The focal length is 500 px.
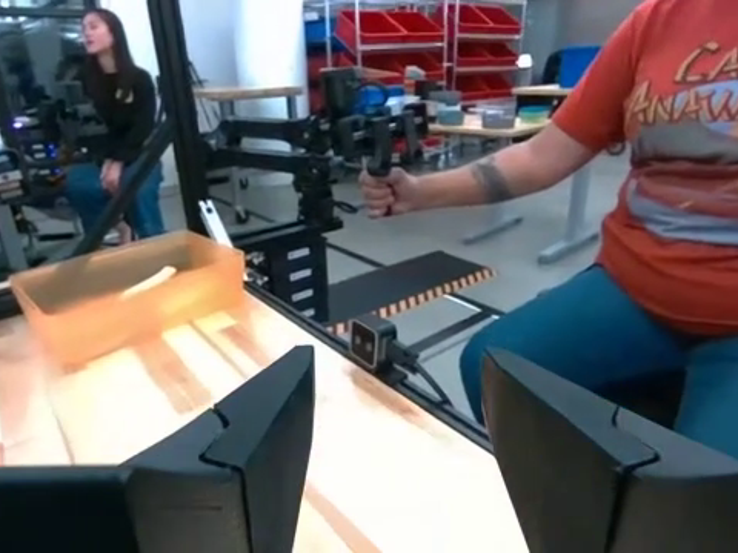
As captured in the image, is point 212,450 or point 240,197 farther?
point 240,197

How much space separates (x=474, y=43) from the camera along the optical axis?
17.966 ft

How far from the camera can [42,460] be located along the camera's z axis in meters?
0.409

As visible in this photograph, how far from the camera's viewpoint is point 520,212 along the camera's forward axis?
412.5 cm

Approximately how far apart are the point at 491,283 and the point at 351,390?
98.65 inches

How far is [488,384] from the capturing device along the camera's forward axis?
103mm

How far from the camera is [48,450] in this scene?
420 mm

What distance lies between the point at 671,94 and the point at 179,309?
0.676 m

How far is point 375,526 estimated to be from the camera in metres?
0.349

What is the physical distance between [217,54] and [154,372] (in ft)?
14.273

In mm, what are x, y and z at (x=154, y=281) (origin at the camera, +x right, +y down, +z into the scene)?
(-322, 8, 733)

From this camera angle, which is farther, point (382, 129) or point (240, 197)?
point (240, 197)

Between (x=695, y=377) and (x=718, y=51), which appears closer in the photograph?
(x=718, y=51)

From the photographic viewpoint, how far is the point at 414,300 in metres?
2.653

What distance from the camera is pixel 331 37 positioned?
488.9 centimetres

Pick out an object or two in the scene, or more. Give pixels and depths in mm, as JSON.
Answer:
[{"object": "person", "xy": [715, 231], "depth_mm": 646}]

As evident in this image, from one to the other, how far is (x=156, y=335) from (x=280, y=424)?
1.930 feet

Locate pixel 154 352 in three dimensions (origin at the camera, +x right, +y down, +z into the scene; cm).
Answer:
(-24.9, 8.8, 56.6)
